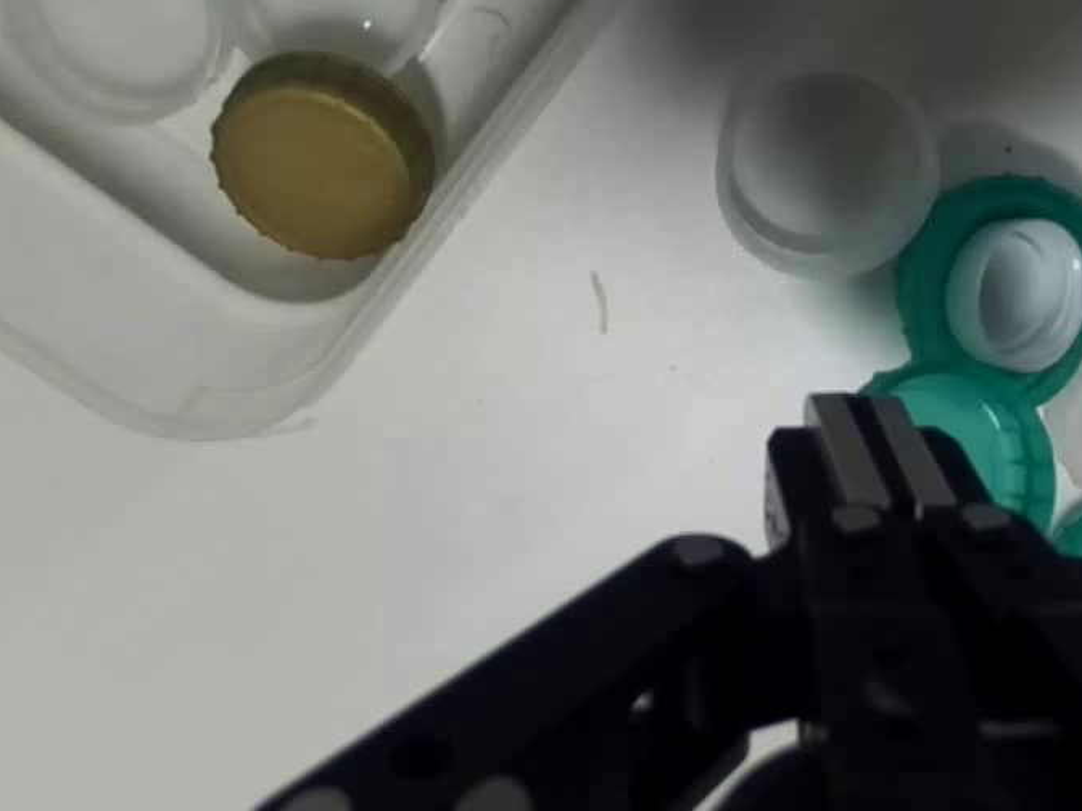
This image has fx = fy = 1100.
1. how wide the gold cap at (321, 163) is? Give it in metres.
0.038 m.
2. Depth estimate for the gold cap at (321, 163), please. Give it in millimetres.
197 mm.
